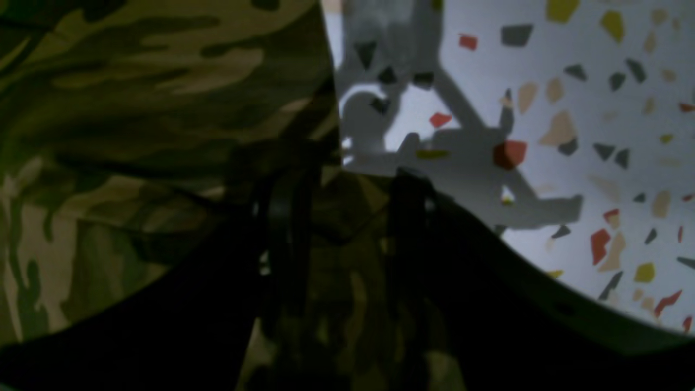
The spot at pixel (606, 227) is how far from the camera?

130 mm

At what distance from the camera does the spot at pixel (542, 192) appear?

123 mm

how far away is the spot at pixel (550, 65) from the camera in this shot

114 mm

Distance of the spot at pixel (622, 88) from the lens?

119 mm

